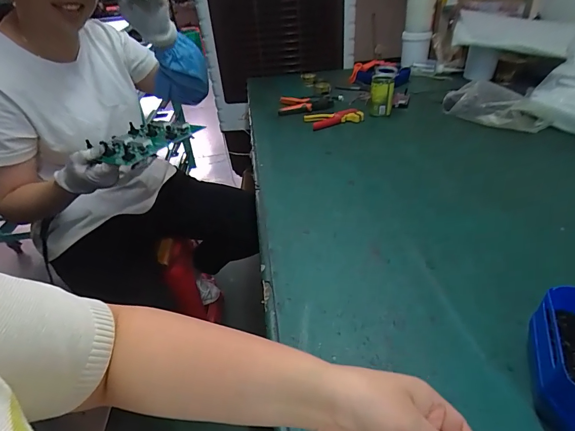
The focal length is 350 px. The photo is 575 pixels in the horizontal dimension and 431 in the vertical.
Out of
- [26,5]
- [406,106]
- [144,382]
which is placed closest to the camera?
[144,382]

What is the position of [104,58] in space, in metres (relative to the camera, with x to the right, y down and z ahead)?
(-0.440, -0.378, 0.852)

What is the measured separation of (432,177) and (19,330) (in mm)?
706

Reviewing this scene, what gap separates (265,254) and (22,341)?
1.272ft

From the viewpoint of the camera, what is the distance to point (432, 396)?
0.913ft

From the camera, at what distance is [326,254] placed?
0.58 m

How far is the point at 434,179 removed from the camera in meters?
0.72

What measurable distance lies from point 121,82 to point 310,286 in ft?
2.33

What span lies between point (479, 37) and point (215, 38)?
1.20 meters

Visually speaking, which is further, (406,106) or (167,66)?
(406,106)

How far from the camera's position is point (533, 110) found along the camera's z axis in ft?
2.94

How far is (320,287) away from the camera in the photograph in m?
0.52

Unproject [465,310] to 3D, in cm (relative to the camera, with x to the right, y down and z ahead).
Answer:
(23.4, 12.5, 46.7)

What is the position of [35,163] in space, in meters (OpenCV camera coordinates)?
(-0.551, -0.114, 0.774)

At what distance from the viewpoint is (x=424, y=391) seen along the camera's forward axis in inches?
10.93

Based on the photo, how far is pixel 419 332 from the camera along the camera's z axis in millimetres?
445

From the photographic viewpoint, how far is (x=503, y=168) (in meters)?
0.74

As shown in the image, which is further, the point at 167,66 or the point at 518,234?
the point at 167,66

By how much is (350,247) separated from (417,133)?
1.661 ft

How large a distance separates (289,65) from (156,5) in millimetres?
1040

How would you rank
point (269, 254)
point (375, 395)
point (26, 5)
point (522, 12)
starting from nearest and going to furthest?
1. point (375, 395)
2. point (269, 254)
3. point (26, 5)
4. point (522, 12)

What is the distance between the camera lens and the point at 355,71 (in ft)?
4.46

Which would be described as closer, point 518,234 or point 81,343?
point 81,343
